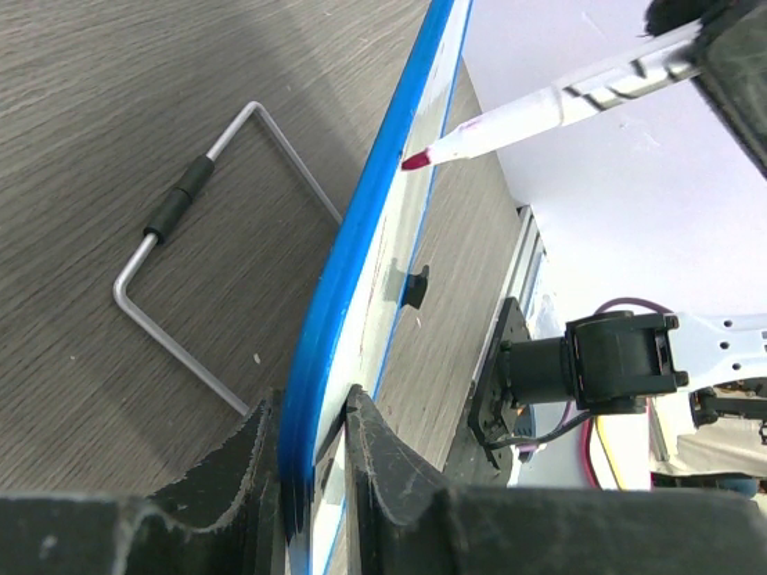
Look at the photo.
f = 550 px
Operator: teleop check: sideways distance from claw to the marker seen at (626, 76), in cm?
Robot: 6.5 cm right.
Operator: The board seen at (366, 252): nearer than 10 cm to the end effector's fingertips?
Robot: Yep.
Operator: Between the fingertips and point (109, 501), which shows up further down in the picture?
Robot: Point (109, 501).
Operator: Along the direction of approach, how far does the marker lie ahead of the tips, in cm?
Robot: 2.9 cm.
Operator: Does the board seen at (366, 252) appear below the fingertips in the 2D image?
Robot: Nope.
